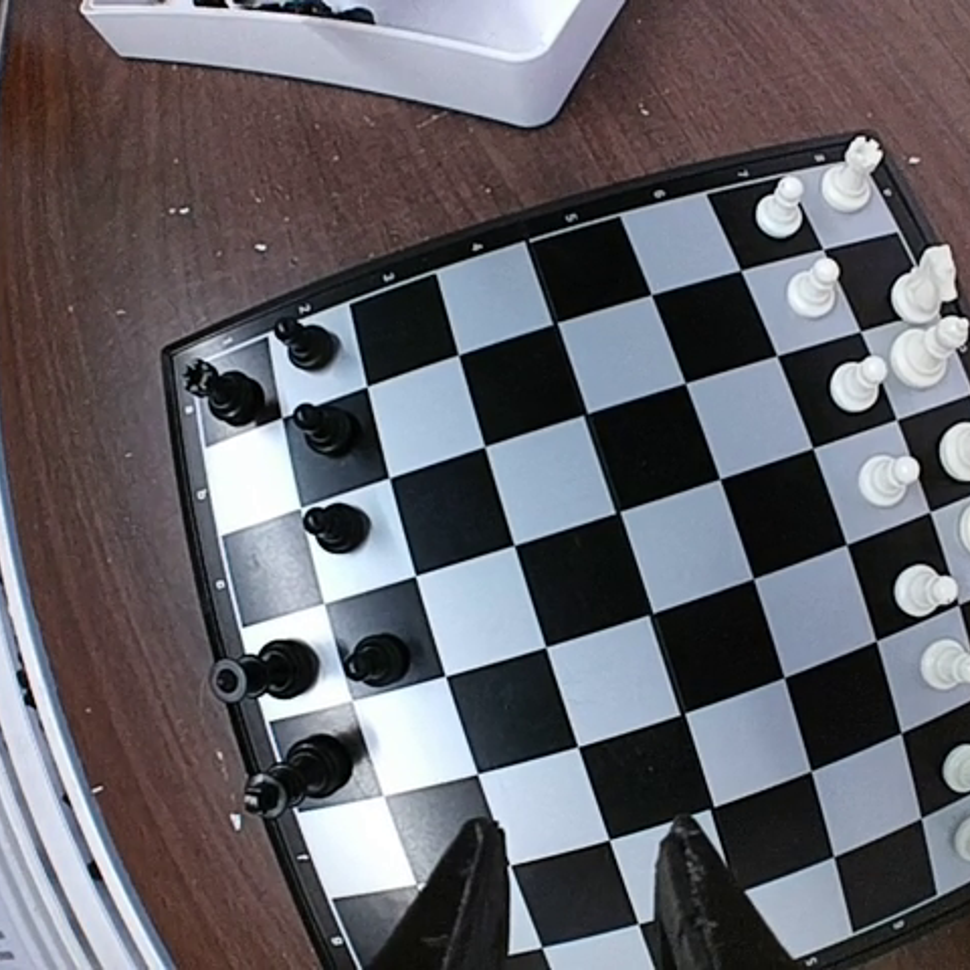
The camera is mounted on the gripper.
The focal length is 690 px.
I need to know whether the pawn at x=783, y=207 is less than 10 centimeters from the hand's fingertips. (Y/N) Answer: N.
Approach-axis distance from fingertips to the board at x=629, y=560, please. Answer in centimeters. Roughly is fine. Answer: Something like 11 centimeters.
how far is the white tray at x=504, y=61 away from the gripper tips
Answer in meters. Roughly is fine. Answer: Something like 0.23 meters.
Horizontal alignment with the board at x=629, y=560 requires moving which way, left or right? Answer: It's right for the board at x=629, y=560.
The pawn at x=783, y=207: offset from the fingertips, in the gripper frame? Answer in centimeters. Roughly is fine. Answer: It's 7 centimeters to the right, 9 centimeters up and 16 centimeters forward.
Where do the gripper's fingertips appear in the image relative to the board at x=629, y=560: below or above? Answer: In the image, the gripper's fingertips are below the board at x=629, y=560.
